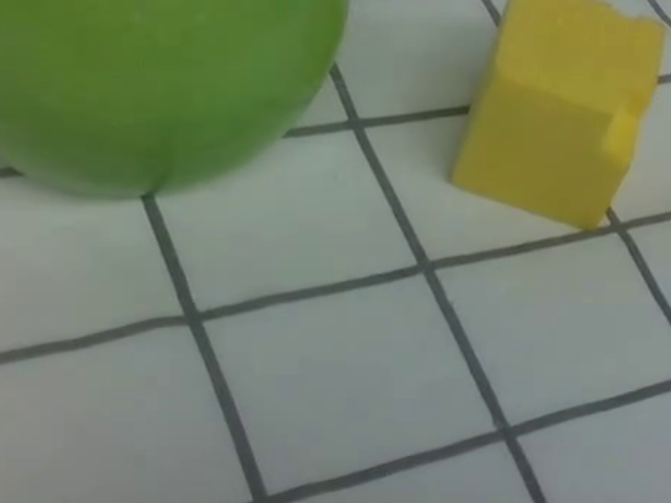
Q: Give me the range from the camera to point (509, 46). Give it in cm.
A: 26.3 cm
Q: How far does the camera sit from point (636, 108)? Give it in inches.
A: 10.4 in
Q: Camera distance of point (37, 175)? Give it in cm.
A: 25.2 cm
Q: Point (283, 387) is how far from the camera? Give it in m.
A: 0.245 m
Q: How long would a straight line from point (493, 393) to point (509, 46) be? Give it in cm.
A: 6.9 cm
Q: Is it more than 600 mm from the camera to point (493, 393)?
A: no
